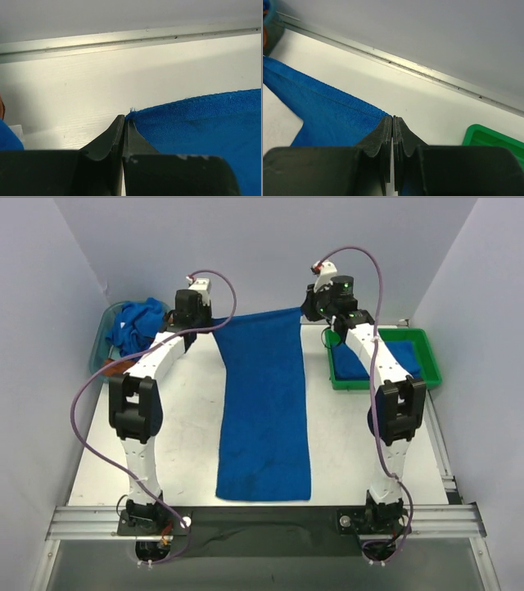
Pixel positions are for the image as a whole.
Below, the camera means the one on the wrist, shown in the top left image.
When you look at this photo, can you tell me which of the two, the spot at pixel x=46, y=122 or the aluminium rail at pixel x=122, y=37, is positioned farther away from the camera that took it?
aluminium rail at pixel x=122, y=37
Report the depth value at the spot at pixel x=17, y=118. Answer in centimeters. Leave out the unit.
29.7
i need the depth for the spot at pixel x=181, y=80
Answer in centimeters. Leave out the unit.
34.4
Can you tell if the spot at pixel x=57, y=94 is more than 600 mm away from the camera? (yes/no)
no
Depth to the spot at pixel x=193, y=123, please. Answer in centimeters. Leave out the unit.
18.8
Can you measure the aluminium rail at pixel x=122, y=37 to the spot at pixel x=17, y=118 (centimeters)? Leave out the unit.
24.8
